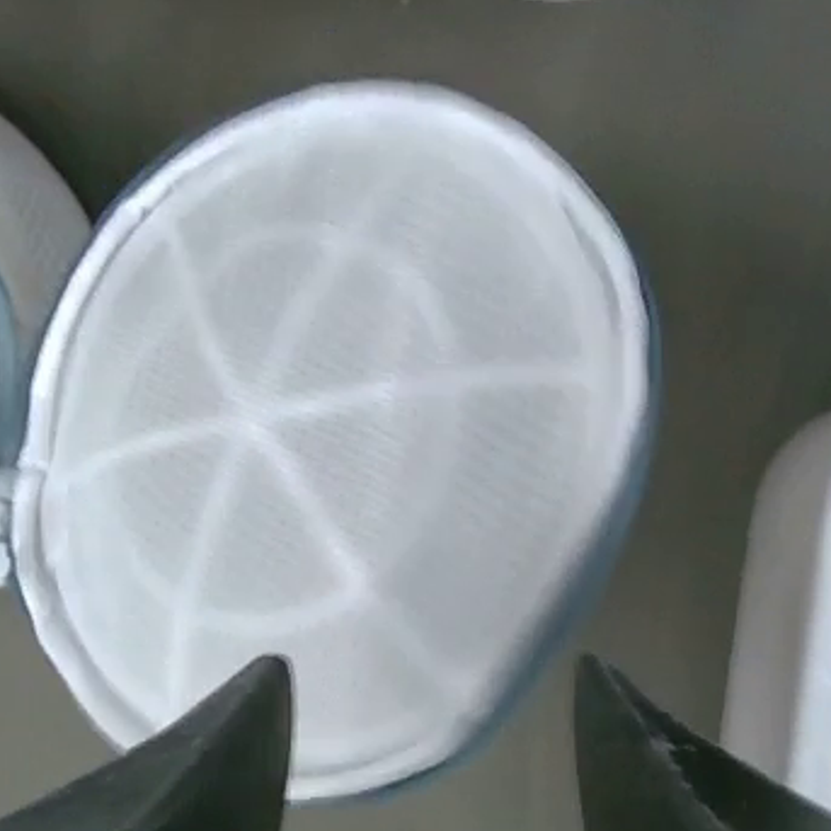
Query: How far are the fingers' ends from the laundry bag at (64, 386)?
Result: Approx. 137 millimetres
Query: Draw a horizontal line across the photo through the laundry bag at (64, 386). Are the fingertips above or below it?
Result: Below
